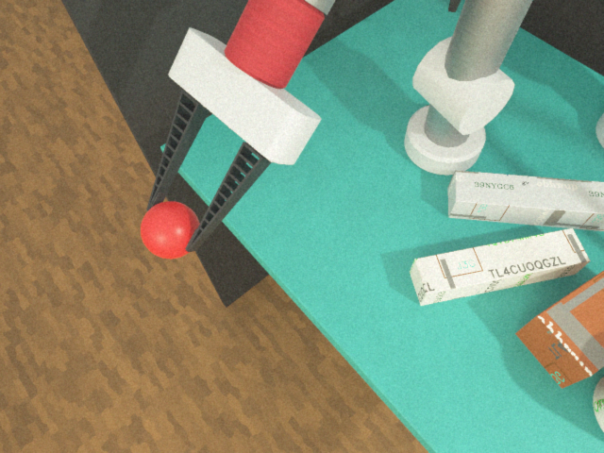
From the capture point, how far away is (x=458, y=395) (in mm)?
502

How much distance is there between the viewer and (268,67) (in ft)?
1.23

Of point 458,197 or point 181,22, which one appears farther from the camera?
point 181,22

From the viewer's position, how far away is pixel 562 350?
1.530ft

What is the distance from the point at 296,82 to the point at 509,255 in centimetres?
40.4

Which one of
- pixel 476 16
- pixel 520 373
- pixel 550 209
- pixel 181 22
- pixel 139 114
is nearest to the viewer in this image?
pixel 476 16

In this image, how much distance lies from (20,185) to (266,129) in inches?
64.20

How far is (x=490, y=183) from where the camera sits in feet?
1.91

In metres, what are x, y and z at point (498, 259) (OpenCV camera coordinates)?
(0.222, 0.037, 0.535)

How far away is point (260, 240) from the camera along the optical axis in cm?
60.3

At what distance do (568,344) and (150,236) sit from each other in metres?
0.41

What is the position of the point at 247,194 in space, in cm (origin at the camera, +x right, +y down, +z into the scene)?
(-7.3, -4.2, 63.7)

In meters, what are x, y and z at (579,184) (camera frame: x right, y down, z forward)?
(0.338, -0.051, 0.577)

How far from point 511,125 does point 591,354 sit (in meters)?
0.35

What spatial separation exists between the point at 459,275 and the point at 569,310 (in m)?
0.11

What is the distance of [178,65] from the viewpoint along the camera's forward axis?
416 millimetres

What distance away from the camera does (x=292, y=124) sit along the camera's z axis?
14.54 inches

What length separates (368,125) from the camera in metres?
0.69

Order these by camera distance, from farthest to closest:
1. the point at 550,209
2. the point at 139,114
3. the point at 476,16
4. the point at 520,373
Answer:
the point at 139,114 → the point at 550,209 → the point at 520,373 → the point at 476,16

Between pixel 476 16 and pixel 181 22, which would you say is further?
pixel 181 22

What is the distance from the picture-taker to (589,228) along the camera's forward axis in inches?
23.15

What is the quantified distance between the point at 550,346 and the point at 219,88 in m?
0.41
